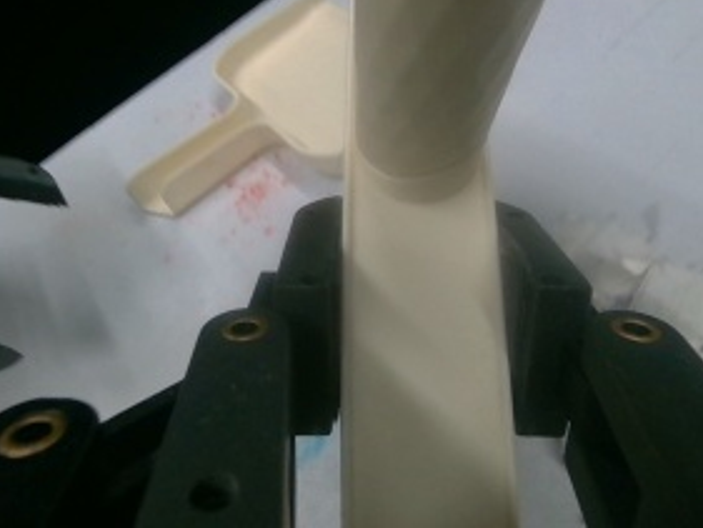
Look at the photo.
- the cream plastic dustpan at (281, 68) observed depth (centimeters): 36.3
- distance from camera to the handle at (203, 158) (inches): 11.5
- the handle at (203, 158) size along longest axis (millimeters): 84
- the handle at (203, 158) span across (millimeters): 30
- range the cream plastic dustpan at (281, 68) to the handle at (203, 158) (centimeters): 10.3
